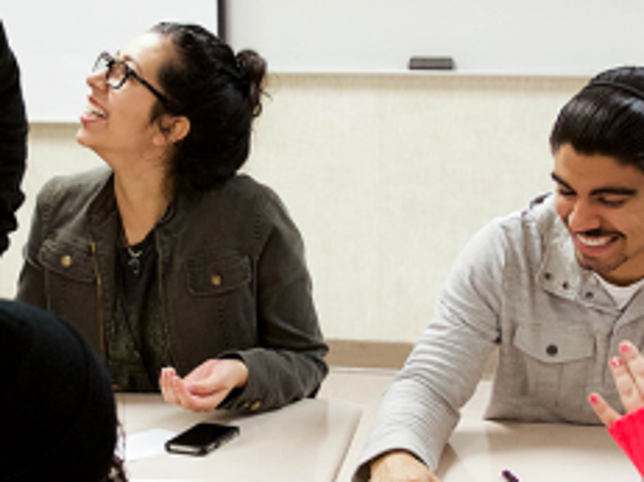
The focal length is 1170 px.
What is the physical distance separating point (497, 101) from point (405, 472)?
2.46m

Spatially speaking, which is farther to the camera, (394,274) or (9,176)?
(394,274)

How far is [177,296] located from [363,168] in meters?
2.03

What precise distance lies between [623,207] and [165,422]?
0.84 m

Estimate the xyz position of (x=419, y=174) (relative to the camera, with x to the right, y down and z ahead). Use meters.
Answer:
(0.34, -0.24, 4.11)

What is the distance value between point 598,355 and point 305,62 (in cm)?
224

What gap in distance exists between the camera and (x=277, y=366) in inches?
82.0

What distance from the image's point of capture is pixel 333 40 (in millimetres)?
4019

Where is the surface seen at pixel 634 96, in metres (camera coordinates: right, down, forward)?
(0.49, -0.23, 1.87)

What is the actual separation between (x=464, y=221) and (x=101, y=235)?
212 cm

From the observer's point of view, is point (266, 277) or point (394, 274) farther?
point (394, 274)

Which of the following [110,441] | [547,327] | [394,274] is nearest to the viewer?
[110,441]

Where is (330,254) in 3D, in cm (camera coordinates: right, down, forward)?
(3, 5, 423)

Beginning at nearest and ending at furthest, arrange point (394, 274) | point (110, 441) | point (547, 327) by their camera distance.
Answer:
point (110, 441), point (547, 327), point (394, 274)

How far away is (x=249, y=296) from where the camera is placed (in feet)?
7.22

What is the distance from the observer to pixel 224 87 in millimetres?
2250

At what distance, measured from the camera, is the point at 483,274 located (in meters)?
2.04

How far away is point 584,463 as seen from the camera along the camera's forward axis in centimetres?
187

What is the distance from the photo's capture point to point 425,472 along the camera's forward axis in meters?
1.74

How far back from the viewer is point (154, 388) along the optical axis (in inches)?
88.3

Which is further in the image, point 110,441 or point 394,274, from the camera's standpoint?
point 394,274

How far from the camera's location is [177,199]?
223cm

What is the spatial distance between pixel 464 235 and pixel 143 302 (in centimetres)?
210
